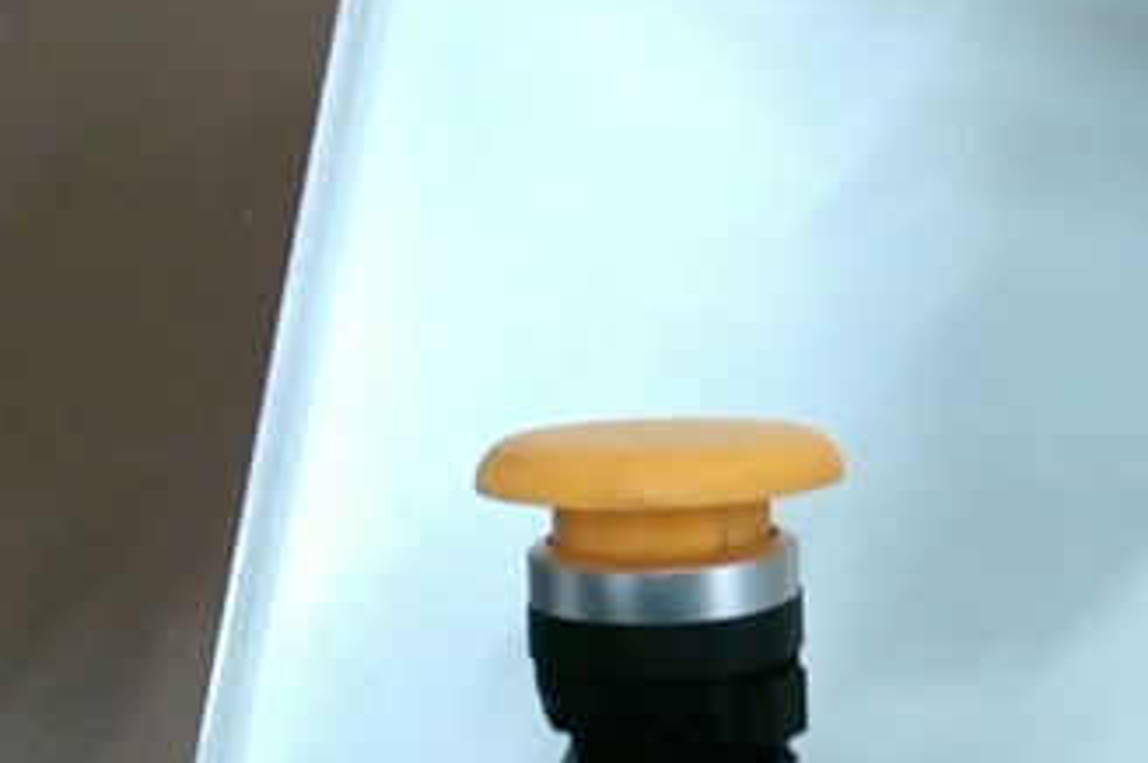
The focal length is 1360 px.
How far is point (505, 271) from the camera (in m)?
0.219
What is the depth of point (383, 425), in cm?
22.5
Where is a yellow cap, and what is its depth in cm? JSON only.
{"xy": [642, 491], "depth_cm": 13.4}
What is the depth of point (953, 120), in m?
0.220
